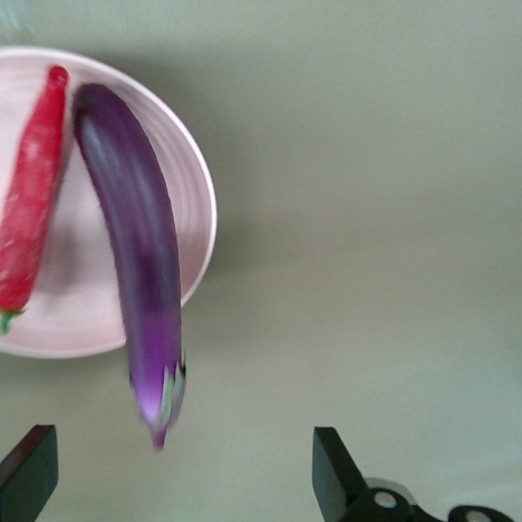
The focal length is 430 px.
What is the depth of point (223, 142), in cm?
28.6
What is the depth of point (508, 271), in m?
0.40
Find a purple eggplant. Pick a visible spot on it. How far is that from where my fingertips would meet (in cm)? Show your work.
Where the fingertips would meet: at (187, 436), depth ≈ 16.4 cm
Purple eggplant: at (117, 153), depth ≈ 22.7 cm
Ahead = object depth - fingertip depth = 22.7 - 16.4 = 6.3 cm
Right of the fingertips ≈ -4.0 cm
Down from the fingertips ≈ -12.5 cm
Straight-line distance = sqrt(ahead^2 + right^2 + down^2) = sqrt(6.3^2 + (-4.0)^2 + (-12.5)^2) = 14.6 cm
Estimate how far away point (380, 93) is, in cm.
29.2
